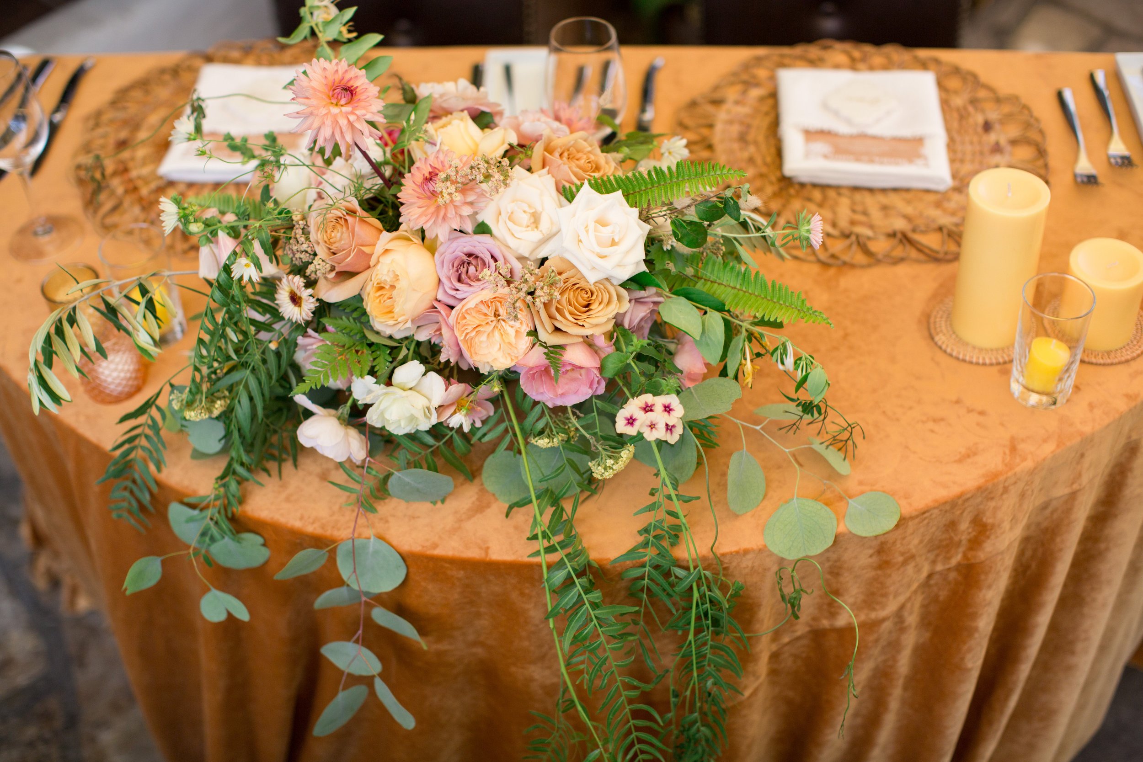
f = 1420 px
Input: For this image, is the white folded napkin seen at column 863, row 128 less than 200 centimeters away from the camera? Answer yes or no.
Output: Yes
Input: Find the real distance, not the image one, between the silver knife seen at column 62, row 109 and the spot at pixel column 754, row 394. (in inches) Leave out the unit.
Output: 31.5
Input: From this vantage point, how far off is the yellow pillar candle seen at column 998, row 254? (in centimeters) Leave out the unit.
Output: 110.4
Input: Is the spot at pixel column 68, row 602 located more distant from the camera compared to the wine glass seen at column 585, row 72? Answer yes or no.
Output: Yes
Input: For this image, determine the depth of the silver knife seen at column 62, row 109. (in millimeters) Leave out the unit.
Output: 1463
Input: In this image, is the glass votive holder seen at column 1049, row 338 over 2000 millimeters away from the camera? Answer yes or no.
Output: No
